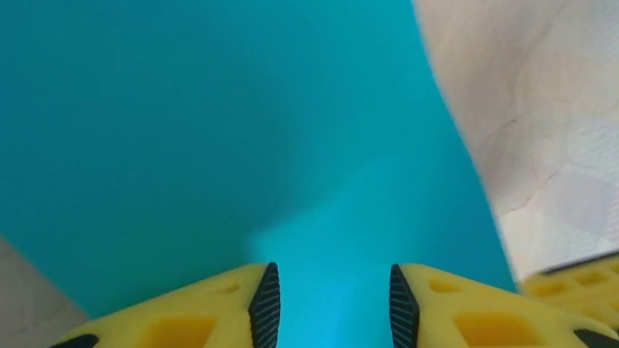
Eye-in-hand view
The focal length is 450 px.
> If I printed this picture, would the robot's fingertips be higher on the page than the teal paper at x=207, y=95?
No.
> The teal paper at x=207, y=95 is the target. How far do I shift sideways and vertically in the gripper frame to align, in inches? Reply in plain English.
In the gripper's own frame, pointing the fingers straight at the teal paper at x=207, y=95 calls for a shift of 1.0 in to the left and 1.5 in up.
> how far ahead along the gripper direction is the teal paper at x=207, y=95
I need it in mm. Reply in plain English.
Measured along the approach axis, the fingertips are short of the teal paper at x=207, y=95 by 10 mm.
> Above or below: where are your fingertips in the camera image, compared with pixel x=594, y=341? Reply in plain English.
The fingertips appear above pixel x=594, y=341 in the camera image.
